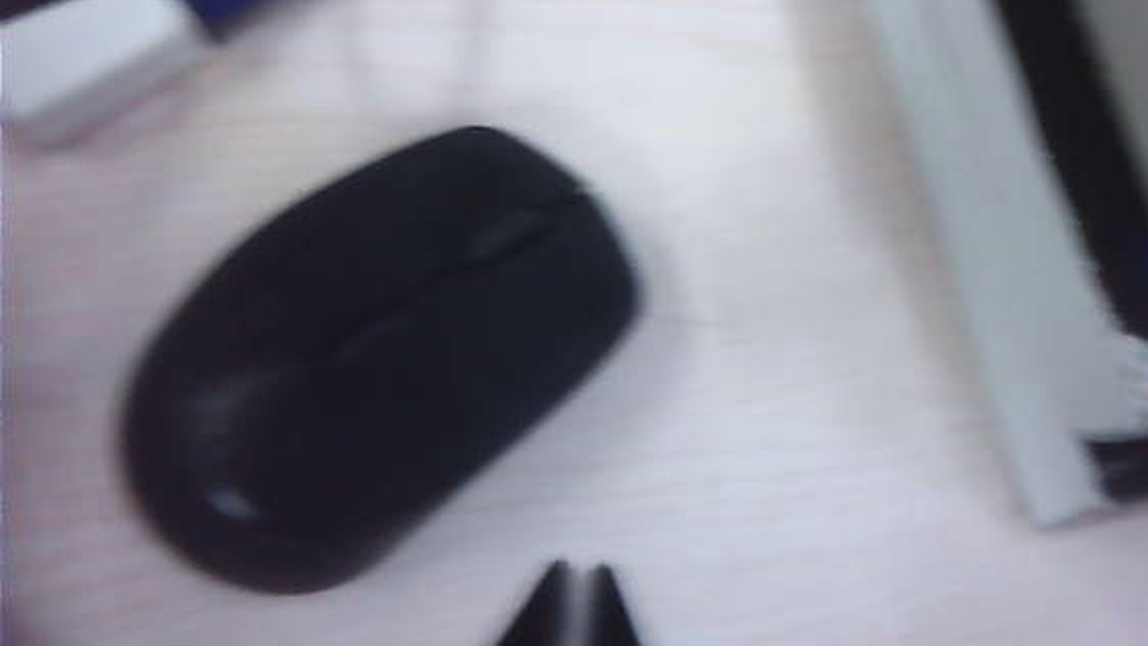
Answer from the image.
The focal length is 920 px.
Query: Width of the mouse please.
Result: Around 6.0 cm
